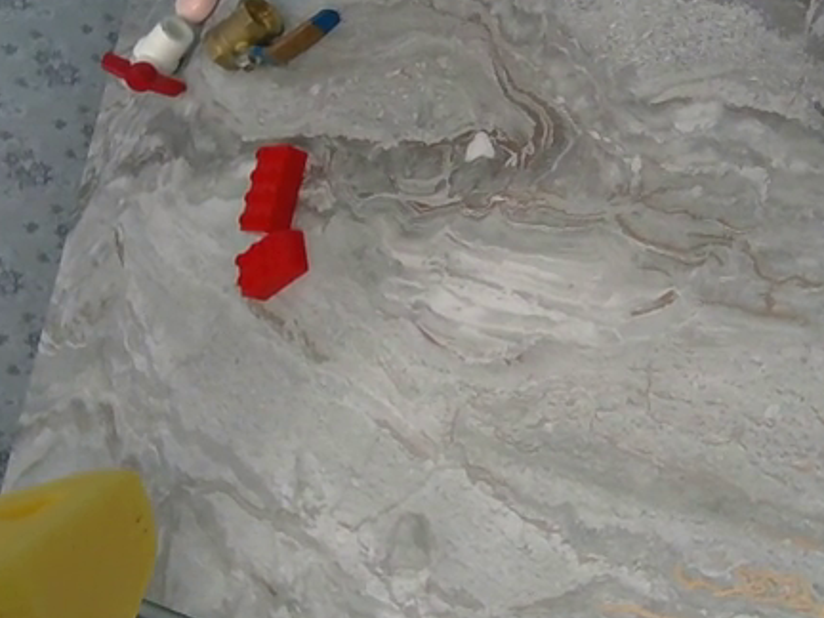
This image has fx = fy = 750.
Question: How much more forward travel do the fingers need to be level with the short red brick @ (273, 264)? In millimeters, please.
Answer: 366 mm

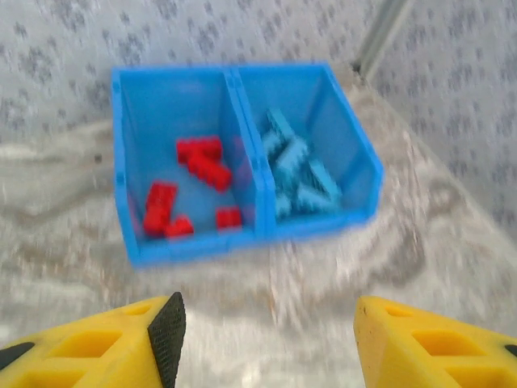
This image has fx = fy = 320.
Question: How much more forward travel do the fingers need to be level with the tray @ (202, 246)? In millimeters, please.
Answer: 225 mm

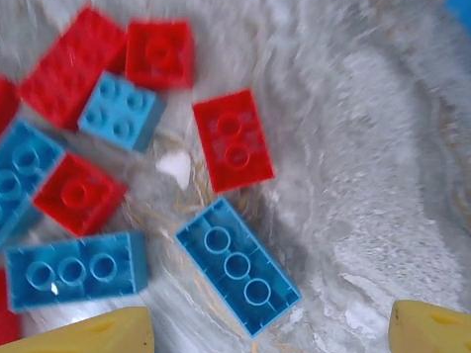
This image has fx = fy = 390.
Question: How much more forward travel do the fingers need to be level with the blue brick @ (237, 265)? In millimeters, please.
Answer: 86 mm

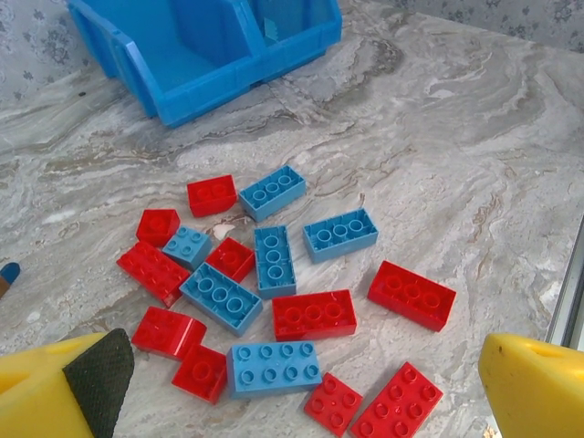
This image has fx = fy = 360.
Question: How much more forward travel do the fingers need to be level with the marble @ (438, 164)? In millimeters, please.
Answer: 333 mm

